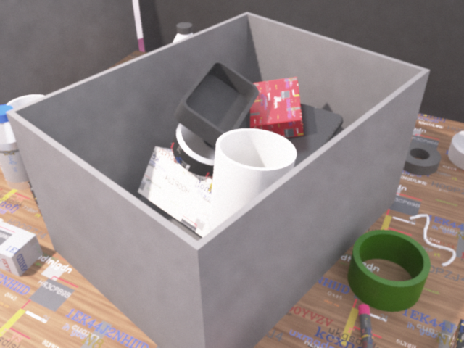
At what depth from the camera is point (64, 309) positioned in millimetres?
585

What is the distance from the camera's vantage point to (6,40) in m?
0.829

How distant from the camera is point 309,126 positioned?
0.648 meters

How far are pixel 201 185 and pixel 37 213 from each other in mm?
274

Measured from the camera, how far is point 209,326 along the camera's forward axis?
1.433 feet

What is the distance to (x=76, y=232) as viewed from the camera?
1.818ft

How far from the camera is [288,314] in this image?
577 mm

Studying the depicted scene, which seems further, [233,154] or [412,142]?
[412,142]

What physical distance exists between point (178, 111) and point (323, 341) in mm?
314

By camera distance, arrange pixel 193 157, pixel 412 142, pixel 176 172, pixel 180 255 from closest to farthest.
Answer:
pixel 180 255 → pixel 193 157 → pixel 176 172 → pixel 412 142

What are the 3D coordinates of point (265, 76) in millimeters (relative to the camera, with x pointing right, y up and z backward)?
(55, 159, -782)

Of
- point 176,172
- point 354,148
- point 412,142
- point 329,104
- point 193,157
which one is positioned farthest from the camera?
point 412,142

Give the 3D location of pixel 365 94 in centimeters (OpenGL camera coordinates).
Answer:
(18.5, 11.0, -66.6)

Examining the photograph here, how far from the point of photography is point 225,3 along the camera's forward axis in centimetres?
104.9

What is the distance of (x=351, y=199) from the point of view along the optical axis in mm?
577

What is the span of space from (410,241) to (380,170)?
0.315 ft

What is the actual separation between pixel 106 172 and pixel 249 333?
11.76 inches

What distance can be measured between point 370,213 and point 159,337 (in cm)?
32.6

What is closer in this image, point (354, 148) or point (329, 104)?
point (354, 148)

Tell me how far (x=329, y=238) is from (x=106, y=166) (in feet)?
1.029

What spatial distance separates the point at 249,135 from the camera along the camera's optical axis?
20.76 inches

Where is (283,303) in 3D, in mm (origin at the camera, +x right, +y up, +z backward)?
(59, -149, -554)

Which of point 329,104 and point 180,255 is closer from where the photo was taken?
point 180,255
